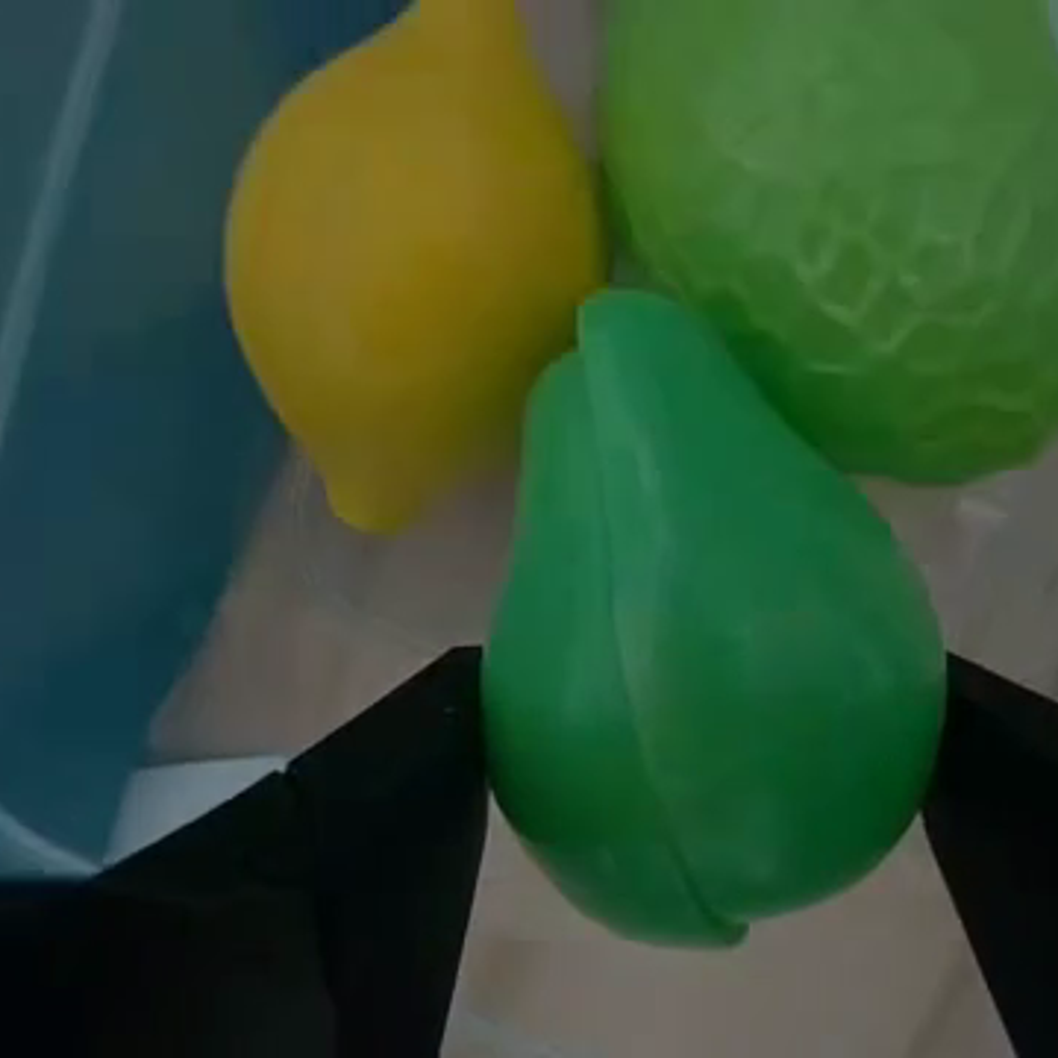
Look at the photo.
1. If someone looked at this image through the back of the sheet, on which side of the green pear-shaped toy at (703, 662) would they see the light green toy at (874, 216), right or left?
left
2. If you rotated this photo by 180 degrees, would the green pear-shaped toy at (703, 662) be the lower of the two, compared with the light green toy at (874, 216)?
no
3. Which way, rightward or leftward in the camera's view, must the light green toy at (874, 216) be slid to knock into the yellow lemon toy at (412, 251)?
leftward
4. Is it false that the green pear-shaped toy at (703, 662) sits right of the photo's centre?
no
